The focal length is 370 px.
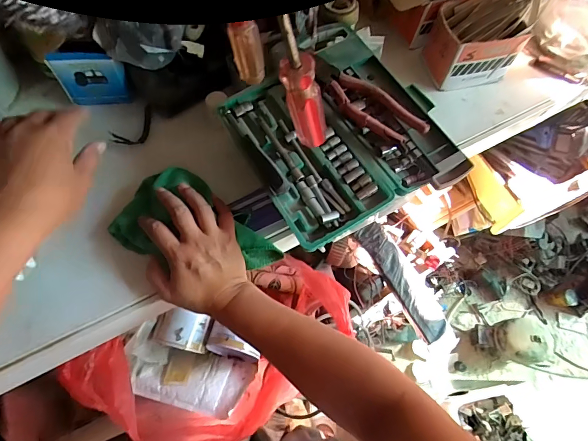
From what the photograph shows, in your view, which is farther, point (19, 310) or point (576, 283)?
point (576, 283)

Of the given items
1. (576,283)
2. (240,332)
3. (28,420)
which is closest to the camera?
(240,332)

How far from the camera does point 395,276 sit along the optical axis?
72.2 centimetres

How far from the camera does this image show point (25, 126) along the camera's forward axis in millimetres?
320

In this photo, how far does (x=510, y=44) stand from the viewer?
21.10 inches

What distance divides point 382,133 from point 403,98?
0.076 metres

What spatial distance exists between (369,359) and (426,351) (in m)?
1.104

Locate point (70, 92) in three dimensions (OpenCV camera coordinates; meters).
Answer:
(-0.328, -0.188, 0.538)

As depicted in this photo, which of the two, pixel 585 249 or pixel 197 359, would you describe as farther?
pixel 585 249

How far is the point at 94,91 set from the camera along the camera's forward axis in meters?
0.541

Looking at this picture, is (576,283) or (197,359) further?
(576,283)

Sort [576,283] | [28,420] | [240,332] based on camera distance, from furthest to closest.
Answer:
[576,283]
[28,420]
[240,332]

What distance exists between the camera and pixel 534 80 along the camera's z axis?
603 millimetres

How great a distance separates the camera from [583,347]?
1412mm

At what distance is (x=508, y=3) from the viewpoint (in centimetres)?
51.5

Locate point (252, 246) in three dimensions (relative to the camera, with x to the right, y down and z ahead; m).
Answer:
(-0.052, 0.032, 0.454)

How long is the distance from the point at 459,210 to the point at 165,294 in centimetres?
82.1

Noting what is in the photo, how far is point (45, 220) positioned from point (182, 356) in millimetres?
389

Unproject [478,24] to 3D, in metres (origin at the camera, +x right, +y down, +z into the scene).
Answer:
(0.274, -0.291, 0.545)

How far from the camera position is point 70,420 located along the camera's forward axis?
63.6 cm

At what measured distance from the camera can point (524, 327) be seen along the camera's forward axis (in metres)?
1.430

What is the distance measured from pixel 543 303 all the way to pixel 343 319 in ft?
4.112

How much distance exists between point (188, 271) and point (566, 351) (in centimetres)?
160.7
